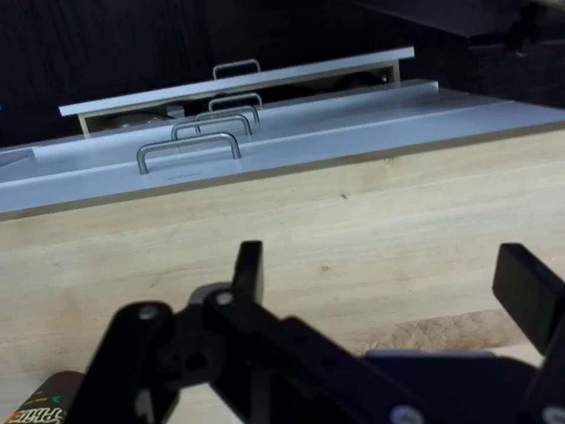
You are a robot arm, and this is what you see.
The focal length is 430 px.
(1) What's the depth of point column 273, row 373 in this frame?
A. 281 millimetres
B. 90 millimetres
C. 159 millimetres
Solution: B
(2) Camera-to-point column 345, row 217 range?
A. 179 millimetres
B. 358 millimetres
C. 89 millimetres
D. 715 millimetres
Solution: B
(3) how far away is point column 43, row 209 from the camera in this shot
A. 367 millimetres
B. 699 millimetres
Solution: A
(4) Please tell me the depth of point column 399, row 389 as seen from the camera.
A. 74 millimetres
B. 40 millimetres
Solution: A
(5) Is point column 161, row 153 more than 280 millimetres from where the picture was taken?
A. Yes
B. No
Solution: A
(6) Say which is more distant from the camera: point column 53, row 53 or point column 127, row 296.
A. point column 127, row 296
B. point column 53, row 53
Solution: B
(7) Point column 53, row 53 to point column 127, row 296, how far?
A. 2631 millimetres
B. 1240 millimetres
C. 5582 millimetres
Solution: B
